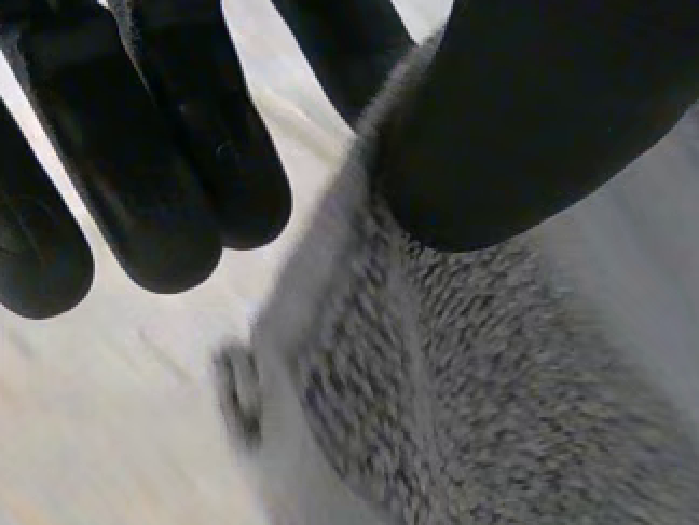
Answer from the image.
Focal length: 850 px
Operator: Estimate, in the real 3D scene, the distance from the spot at (65, 448) to the spot at (33, 515). Use cm. Digits only.
Robot: 5
Operator: please estimate depth for the spot at (76, 372)
Use cm. Digits only.
Robot: 59
Operator: depth of the spot at (29, 463)
Use cm. Digits only.
Robot: 57
Operator: Given 120 cm, is the spot at (33, 515) nearer the camera than that? (yes/no)
Robot: yes
Operator: Please give distance of the spot at (238, 491) from the spot at (76, 372). Use cm. Digits only.
Robot: 15
Operator: Where along the depth axis is the spot at (20, 515), counting from the camera? Use cm. Digits only.
Robot: 55
Operator: Find the depth of the spot at (238, 491). Use cm. Digits only.
Robot: 55
Operator: How far back from the lens is the spot at (65, 448)? Use cm. Digits only.
Robot: 57
